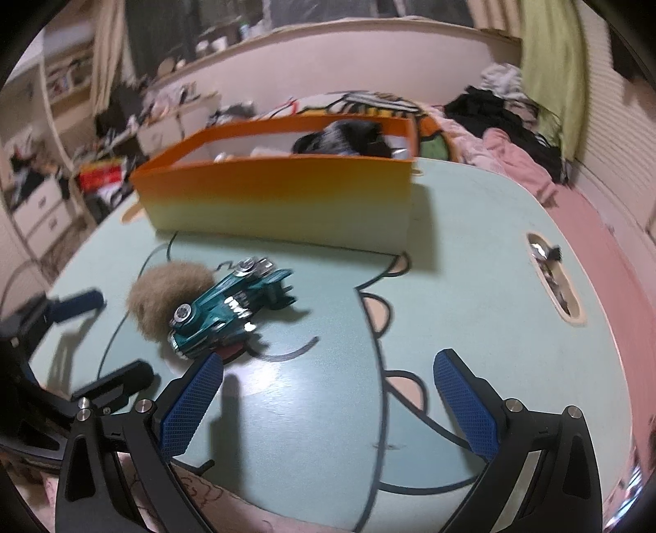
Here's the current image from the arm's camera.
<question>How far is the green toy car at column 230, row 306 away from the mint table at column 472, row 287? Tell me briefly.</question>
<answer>Around 14.6 cm, point to point.</answer>
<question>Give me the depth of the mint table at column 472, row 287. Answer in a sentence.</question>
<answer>It's about 14.6 cm away.</answer>
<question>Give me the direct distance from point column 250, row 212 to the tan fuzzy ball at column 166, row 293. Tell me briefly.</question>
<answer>Around 8.8 cm, point to point.</answer>
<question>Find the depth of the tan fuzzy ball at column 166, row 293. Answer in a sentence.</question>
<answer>I'd say 11.1 cm.</answer>
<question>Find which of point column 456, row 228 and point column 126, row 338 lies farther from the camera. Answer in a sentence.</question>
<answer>I'd go with point column 456, row 228.</answer>
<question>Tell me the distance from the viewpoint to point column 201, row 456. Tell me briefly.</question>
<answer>8.7 cm, roughly.</answer>
